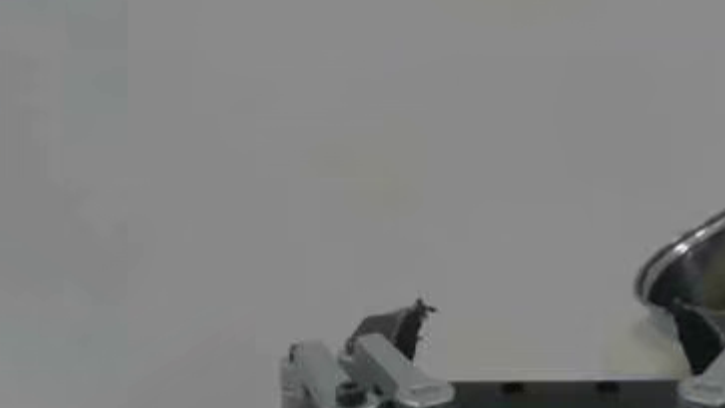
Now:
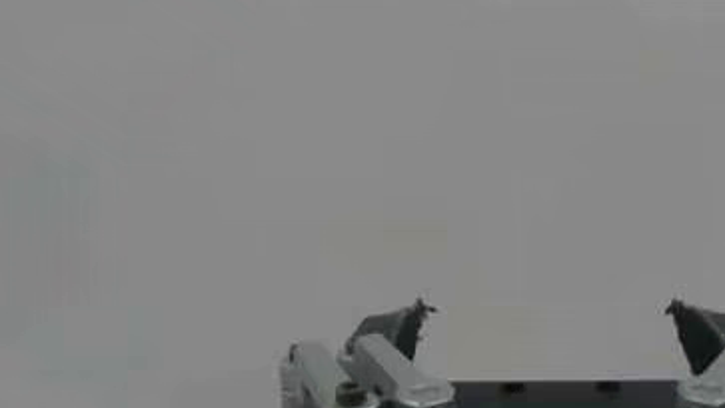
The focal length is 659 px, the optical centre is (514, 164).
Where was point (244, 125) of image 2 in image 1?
[191, 61]
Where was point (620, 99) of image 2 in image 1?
[563, 25]
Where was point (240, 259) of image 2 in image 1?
[197, 194]
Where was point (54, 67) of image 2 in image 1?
out of view
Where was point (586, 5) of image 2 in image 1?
out of view
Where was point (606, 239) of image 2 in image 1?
[553, 160]
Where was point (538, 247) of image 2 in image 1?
[489, 171]
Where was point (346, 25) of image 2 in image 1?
out of view
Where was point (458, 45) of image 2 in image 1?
out of view
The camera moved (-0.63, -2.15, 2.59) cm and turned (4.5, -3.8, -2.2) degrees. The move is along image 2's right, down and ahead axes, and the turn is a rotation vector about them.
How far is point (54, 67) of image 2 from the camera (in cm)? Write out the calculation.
Same point in image 1: out of view, so can't triangulate
Depth ≈ 63.2 cm
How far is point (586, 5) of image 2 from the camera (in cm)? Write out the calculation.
Same point in image 1: out of view, so can't triangulate
Depth ≈ 67.6 cm
